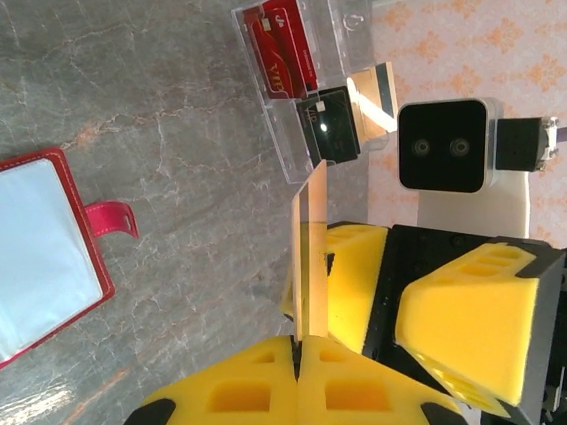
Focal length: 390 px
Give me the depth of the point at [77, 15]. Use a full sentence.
The point at [77, 15] is at a depth of 24.4cm.

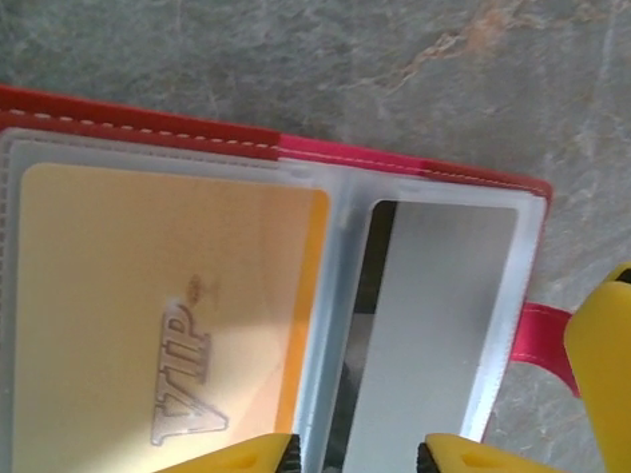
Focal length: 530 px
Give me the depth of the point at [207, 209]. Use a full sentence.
The point at [207, 209] is at a depth of 9.3cm.

